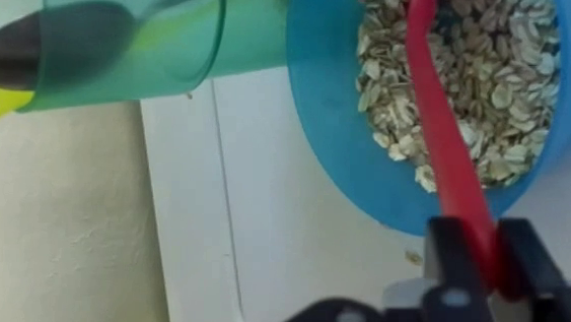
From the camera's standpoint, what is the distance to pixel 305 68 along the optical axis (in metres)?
0.280

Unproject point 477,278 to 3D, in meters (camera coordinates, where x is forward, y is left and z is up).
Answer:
(0.135, -0.036, -0.022)

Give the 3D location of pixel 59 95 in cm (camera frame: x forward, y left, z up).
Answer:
(22.8, 6.7, 1.9)

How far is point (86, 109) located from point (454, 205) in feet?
1.374

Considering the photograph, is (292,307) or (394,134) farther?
(292,307)

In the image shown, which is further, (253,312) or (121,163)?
(121,163)

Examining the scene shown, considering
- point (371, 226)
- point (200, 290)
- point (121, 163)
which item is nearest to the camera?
point (371, 226)

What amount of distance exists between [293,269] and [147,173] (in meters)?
0.223

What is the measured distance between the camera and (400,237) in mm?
321

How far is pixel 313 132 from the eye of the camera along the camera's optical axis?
0.918 ft

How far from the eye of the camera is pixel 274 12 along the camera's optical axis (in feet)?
0.869

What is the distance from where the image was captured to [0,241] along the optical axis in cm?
51.3

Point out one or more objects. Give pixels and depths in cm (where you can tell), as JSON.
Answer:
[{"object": "dark spoon", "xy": [7, 52], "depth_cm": 22.8}, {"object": "red spoon", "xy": [439, 114]}]

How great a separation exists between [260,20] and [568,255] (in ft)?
0.446

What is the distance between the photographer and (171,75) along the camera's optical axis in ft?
0.813

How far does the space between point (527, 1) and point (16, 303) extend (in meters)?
0.413

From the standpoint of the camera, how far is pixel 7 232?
0.515 metres

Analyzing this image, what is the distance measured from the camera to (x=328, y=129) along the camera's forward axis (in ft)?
0.926
